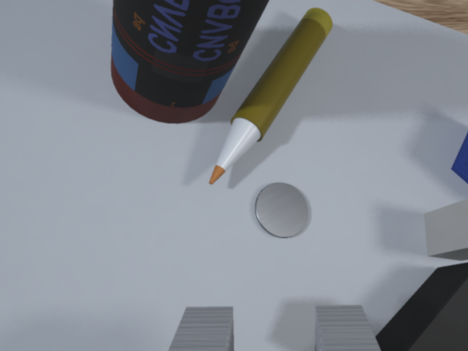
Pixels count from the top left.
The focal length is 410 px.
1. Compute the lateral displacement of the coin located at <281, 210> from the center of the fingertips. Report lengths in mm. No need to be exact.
Right by 3 millimeters
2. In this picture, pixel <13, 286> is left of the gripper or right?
Left
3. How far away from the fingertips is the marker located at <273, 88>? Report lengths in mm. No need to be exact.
101 millimeters
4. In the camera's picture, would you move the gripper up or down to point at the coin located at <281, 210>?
Up
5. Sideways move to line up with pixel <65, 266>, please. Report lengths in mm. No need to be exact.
Left by 72 millimeters
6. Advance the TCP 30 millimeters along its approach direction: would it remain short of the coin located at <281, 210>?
Yes
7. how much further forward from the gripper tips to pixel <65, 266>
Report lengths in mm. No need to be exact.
21 millimeters
